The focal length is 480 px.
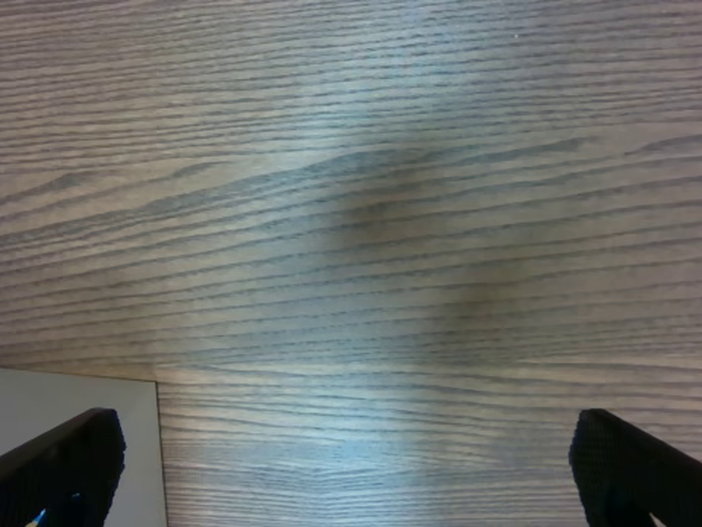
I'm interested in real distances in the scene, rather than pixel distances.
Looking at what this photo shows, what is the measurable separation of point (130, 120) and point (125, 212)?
51 millimetres

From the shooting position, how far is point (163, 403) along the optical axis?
0.295 meters

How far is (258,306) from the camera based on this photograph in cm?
27.2

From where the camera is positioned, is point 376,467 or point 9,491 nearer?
point 9,491

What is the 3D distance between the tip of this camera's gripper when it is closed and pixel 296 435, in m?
0.213

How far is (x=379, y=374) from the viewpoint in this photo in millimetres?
277

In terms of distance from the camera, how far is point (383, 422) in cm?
28.5

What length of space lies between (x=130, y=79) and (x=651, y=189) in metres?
0.271

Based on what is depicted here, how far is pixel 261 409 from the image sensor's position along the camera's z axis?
0.951 ft

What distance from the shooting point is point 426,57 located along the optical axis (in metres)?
0.229

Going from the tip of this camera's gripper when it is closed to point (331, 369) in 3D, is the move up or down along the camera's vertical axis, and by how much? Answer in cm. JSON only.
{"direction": "down", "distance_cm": 2.8}

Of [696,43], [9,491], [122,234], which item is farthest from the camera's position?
[122,234]

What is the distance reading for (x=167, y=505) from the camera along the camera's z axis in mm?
316

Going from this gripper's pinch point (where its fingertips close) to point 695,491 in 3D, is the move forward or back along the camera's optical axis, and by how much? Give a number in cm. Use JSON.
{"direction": "back", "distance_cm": 3.0}

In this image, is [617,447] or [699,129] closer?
[617,447]

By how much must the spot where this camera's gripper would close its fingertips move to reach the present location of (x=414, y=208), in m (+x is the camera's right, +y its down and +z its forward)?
(0.036, -0.063, 0.154)

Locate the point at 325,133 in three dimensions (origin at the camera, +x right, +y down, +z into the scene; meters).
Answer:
(-0.013, -0.066, 0.243)

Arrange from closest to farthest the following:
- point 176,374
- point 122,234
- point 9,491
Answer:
1. point 9,491
2. point 122,234
3. point 176,374

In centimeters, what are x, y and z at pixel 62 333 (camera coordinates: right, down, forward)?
(-17.9, 4.3, 28.8)

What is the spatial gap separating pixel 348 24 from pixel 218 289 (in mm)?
156

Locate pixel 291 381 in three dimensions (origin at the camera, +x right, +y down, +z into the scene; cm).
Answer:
(-3.5, 7.0, 28.3)

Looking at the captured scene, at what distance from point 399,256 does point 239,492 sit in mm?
190

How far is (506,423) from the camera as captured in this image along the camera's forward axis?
0.913 ft

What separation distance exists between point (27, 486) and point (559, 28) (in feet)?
0.833

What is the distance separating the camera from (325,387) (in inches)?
11.10

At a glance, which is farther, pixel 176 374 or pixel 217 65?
pixel 176 374

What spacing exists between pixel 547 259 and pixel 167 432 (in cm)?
25.2
